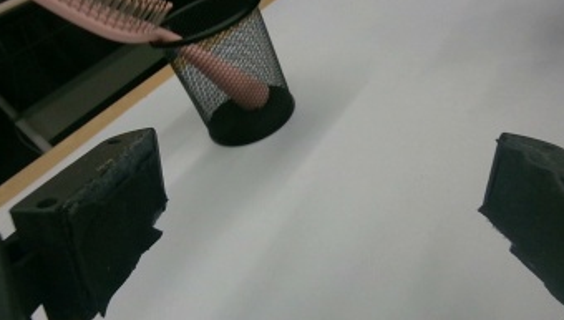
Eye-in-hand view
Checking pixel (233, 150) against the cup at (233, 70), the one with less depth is the cup at (233, 70).
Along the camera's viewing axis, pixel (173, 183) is 299 millimeters out.
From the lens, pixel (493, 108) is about 241 millimeters away.
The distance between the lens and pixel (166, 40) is 260 millimeters.
